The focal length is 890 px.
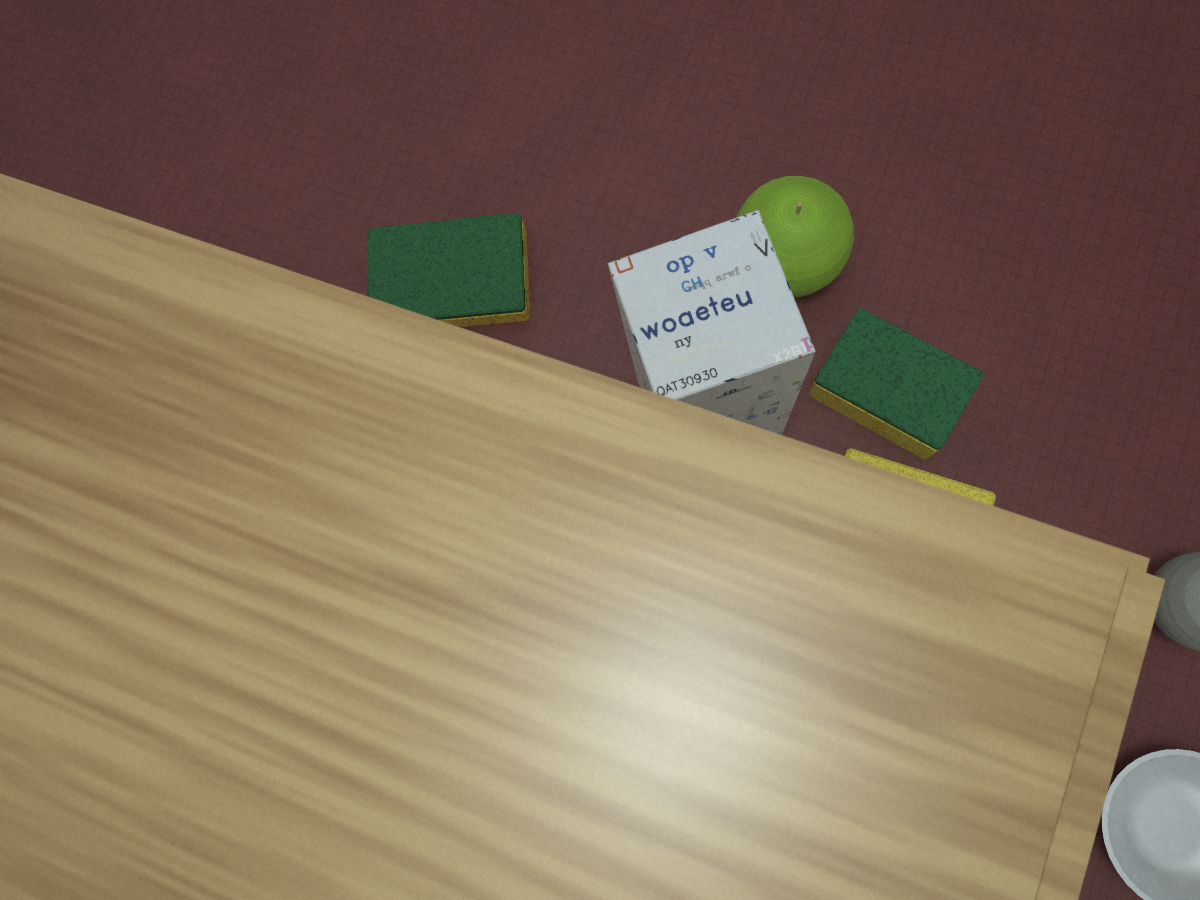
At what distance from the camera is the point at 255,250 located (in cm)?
66.1

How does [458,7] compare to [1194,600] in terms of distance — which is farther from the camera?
[458,7]

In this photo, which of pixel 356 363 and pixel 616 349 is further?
pixel 616 349

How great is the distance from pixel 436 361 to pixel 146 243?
90 mm

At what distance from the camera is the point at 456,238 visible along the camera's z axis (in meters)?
0.618

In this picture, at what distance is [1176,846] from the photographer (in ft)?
1.684

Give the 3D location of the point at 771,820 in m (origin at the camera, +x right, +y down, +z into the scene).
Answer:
(0.038, 0.082, 0.197)

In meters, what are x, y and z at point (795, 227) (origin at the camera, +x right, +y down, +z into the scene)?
(0.119, -0.136, 0.544)

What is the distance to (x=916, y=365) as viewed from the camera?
552 millimetres

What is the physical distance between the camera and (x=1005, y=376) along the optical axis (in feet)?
1.908

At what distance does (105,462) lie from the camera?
23.2 cm

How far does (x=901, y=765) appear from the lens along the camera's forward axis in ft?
0.643

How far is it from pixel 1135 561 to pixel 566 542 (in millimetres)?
128

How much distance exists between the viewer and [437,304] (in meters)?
0.610

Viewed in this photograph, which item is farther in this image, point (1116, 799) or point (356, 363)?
point (1116, 799)

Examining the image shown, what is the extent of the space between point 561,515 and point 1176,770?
48.7 centimetres

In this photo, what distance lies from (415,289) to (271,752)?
0.444 meters

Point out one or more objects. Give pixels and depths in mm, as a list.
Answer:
- box (716, 323): 400 mm
